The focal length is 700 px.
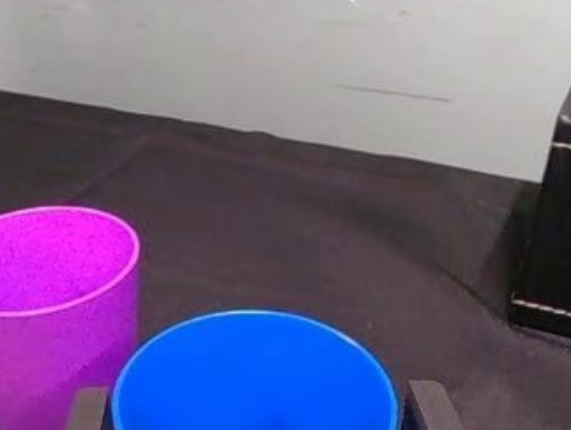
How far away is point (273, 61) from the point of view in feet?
2.543

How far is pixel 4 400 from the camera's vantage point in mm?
200

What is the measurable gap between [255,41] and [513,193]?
1.385ft

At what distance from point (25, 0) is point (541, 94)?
62.5 centimetres

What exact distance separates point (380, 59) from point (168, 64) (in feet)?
0.845

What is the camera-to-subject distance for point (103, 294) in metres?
0.189

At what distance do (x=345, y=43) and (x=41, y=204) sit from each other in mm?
416

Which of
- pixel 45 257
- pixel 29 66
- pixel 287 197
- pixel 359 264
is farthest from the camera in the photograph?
pixel 29 66

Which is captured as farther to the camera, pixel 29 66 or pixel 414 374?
pixel 29 66

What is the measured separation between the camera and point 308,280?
342mm

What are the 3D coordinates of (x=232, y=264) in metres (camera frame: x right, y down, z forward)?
(-0.027, 0.025, 0.353)

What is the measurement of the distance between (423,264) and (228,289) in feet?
0.324

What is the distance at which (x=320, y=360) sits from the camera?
18.6 cm

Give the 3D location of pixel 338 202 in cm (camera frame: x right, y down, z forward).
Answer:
(3.0, -0.7, 41.3)

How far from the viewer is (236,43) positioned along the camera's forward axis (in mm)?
785

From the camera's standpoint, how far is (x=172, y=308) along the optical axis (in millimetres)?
319

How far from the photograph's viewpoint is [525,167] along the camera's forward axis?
2.320ft

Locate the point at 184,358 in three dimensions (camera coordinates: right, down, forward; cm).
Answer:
(-2.7, 3.9, 18.4)

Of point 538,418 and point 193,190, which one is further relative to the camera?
point 193,190

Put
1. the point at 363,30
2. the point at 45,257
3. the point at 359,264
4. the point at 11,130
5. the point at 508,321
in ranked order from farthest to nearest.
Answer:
the point at 363,30 > the point at 11,130 > the point at 359,264 > the point at 508,321 > the point at 45,257

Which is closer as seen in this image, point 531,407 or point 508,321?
point 531,407

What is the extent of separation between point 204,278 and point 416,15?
17.45 inches

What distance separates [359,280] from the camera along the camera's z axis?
34.3 centimetres
